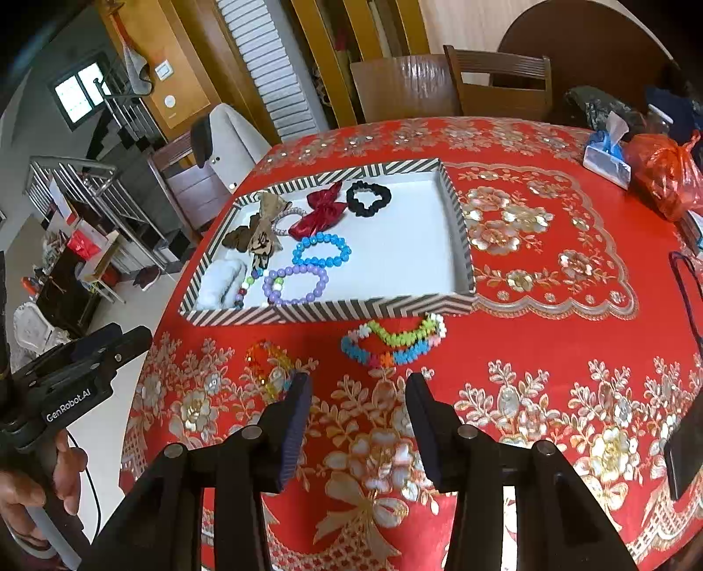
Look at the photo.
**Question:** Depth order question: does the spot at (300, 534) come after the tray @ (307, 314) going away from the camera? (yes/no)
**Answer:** No.

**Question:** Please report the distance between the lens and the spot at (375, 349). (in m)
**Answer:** 0.237 m from the camera.

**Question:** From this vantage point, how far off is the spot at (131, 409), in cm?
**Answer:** Approximately 27.4 cm.

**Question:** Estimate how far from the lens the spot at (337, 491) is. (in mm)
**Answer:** It's roughly 181 mm from the lens.

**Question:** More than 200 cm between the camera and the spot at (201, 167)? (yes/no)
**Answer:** No.

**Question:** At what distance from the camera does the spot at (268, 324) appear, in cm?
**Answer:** That's 28.4 cm.

